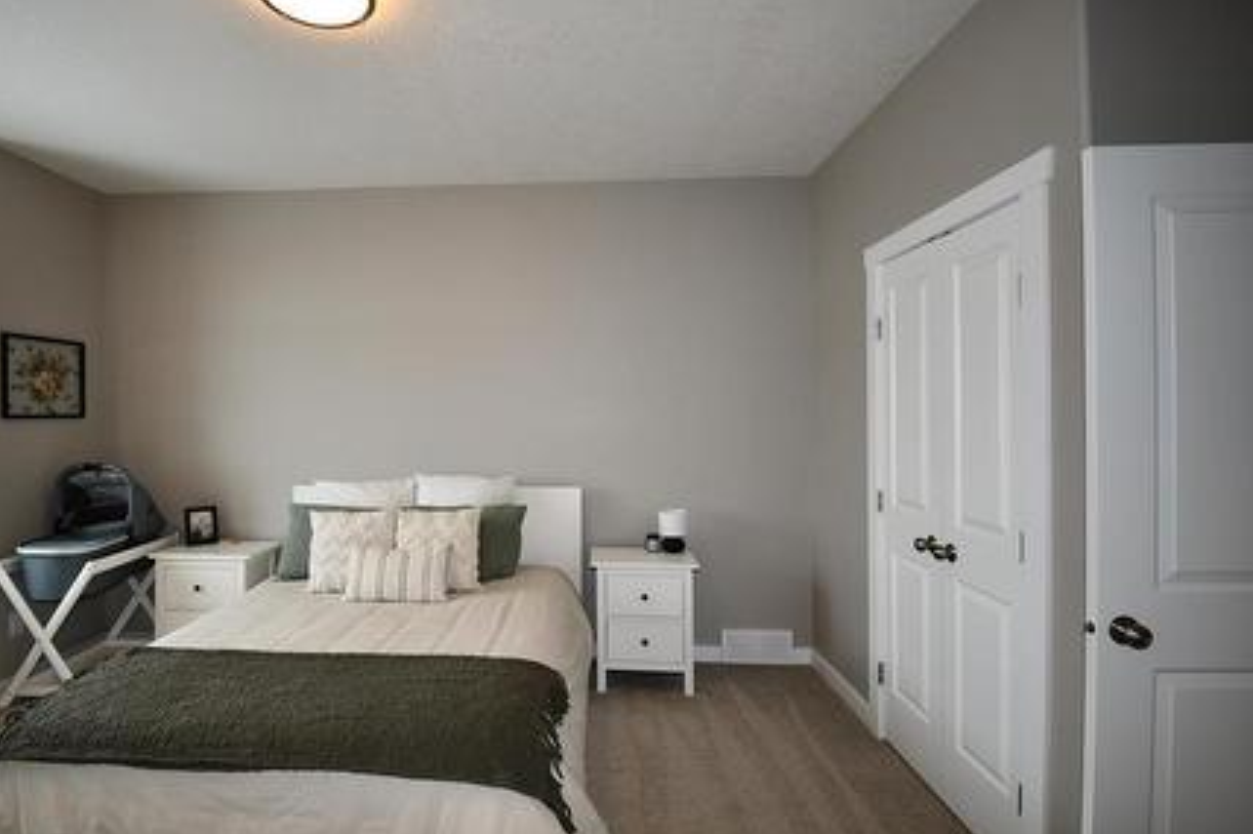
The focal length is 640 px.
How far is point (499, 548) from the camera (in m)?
3.08
